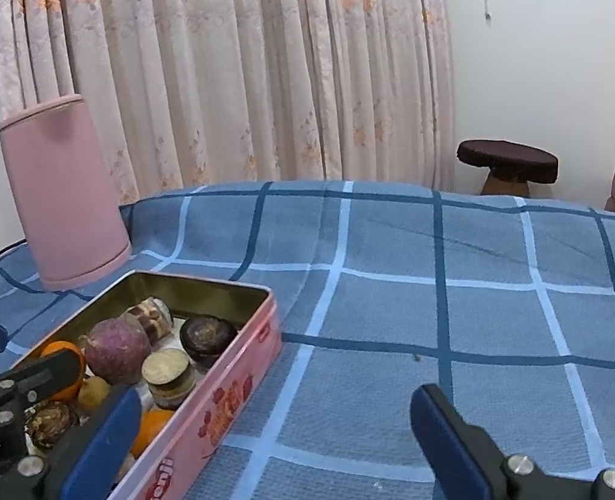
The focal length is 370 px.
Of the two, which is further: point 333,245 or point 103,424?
point 333,245

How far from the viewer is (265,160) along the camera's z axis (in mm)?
1409

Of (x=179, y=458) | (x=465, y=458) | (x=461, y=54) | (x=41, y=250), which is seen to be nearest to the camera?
(x=465, y=458)

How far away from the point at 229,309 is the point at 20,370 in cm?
18.9

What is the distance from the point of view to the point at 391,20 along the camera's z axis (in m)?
1.765

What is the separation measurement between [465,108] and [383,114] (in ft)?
2.814

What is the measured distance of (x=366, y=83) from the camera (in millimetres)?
1685

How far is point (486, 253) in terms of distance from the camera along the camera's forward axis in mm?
362

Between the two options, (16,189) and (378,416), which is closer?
(378,416)

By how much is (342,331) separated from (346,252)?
0.403 feet

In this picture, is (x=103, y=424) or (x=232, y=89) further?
(x=232, y=89)

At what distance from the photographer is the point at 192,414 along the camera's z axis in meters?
0.175

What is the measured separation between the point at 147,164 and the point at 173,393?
3.360ft

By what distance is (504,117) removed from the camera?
2138 mm

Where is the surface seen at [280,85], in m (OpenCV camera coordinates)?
(-0.096, -0.660, 1.384)

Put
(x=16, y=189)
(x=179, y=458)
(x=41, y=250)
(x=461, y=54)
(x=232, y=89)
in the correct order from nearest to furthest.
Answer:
(x=179, y=458) < (x=16, y=189) < (x=41, y=250) < (x=232, y=89) < (x=461, y=54)

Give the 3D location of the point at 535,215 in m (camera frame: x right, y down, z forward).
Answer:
(0.259, -0.045, 0.364)

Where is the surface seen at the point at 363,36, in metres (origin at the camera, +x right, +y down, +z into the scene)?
(0.290, -1.043, 1.585)

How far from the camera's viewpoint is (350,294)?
33.5 centimetres

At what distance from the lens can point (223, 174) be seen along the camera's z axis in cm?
131.4

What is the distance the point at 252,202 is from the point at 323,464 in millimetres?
331

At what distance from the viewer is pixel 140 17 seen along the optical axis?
2.890ft

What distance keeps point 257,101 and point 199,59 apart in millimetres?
275
